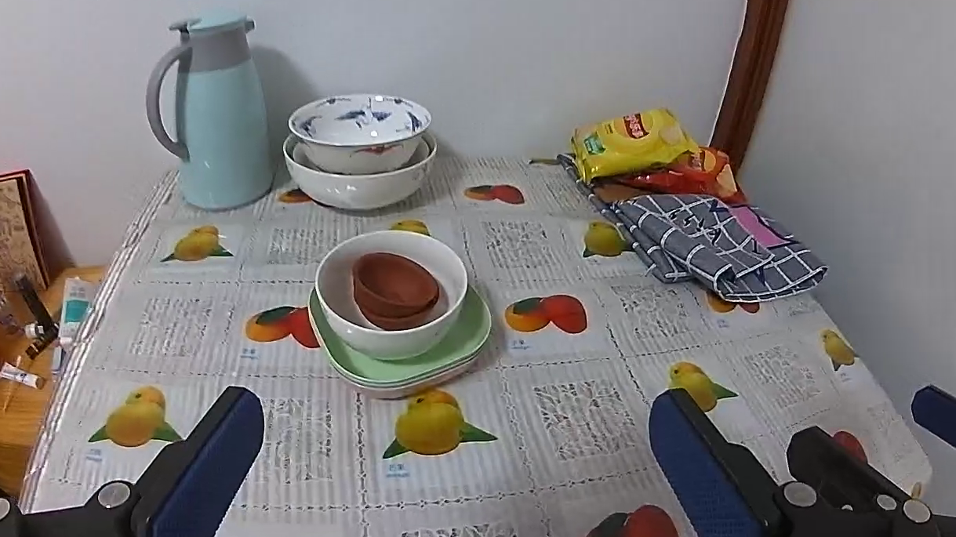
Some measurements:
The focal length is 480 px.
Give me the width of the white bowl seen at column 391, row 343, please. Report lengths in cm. 11.9 centimetres
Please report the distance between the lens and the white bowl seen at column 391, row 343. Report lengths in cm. 34.8 centimetres
